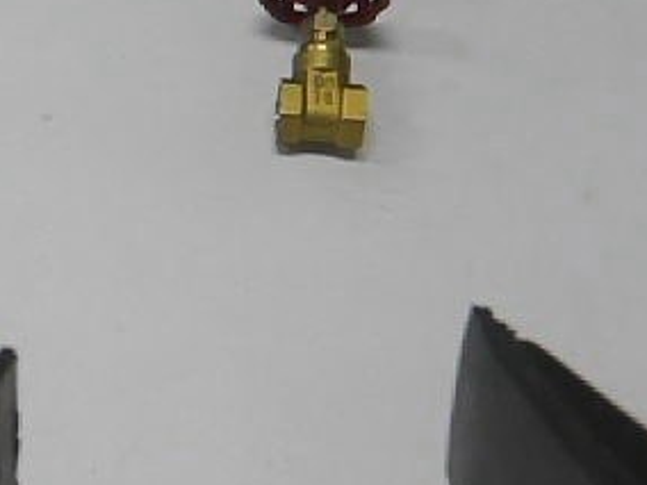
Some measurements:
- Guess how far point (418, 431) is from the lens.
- ~38.5 centimeters.
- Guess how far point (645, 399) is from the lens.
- ~40.2 centimeters.
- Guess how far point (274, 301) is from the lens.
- ~40.2 centimeters.
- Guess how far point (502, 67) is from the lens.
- ~47.4 centimeters.
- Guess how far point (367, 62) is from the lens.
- ~46.6 centimeters.
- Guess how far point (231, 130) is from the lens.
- ~43.9 centimeters.
